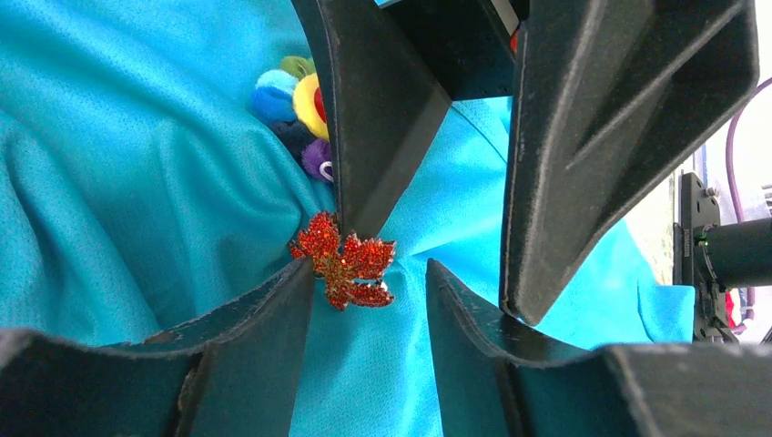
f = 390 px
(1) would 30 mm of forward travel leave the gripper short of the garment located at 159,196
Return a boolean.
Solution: false
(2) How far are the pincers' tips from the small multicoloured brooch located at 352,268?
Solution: approximately 0.8 cm
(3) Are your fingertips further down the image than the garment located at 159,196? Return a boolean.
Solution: true
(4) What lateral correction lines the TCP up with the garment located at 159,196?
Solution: left by 7.5 cm
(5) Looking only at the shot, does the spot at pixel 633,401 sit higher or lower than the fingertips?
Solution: lower
